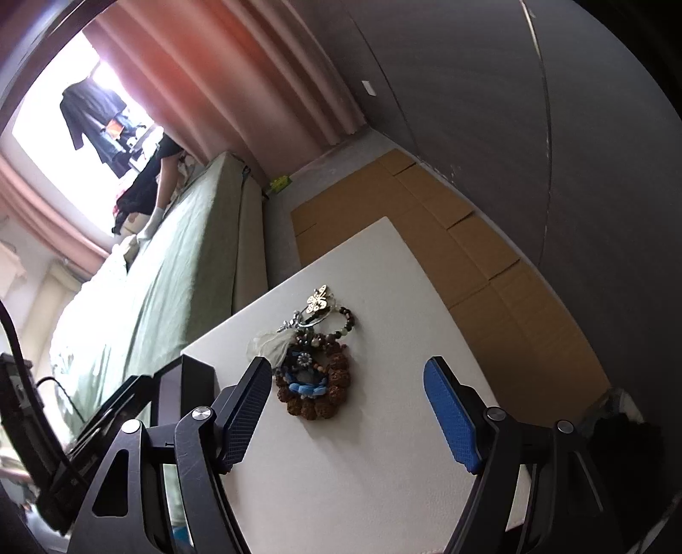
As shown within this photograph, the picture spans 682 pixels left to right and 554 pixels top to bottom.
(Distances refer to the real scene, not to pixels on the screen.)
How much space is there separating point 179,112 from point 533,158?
5.287 ft

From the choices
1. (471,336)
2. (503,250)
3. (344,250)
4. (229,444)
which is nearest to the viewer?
(229,444)

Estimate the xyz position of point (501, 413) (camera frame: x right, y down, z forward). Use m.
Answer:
(0.053, 0.040, 0.071)

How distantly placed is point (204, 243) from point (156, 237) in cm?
72.8

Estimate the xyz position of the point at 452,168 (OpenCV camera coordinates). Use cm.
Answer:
(36.8, -42.7, 77.3)

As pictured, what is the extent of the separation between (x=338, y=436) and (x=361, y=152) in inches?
55.96

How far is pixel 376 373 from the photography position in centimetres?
22.9

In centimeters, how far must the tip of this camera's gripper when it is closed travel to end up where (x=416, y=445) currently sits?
11.5

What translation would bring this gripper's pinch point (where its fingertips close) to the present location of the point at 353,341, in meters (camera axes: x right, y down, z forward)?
(0.008, 0.011, 0.128)

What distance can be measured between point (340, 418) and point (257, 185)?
1529 mm

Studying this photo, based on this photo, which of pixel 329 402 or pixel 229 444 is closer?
pixel 229 444

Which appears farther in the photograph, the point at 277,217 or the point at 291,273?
the point at 277,217

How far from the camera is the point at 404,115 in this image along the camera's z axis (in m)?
0.840

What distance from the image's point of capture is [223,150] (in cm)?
127.6

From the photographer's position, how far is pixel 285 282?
0.354 metres

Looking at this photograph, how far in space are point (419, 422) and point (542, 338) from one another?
508 millimetres

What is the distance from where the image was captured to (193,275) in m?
0.584

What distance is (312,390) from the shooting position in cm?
22.1

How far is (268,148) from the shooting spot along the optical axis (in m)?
1.331

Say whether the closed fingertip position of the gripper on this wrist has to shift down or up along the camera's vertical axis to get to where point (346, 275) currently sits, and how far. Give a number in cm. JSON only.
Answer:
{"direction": "up", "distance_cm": 5.7}

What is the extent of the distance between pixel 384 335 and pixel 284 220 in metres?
1.191

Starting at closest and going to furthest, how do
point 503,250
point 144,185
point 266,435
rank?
point 266,435
point 503,250
point 144,185

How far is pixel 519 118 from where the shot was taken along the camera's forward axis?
32.2 cm

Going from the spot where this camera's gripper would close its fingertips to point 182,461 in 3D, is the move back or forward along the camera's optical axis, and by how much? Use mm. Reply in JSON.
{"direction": "back", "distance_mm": 81}

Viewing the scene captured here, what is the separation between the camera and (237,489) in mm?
224

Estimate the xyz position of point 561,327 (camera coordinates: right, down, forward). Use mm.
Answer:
(522, 82, 471)

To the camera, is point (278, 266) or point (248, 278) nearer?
point (248, 278)
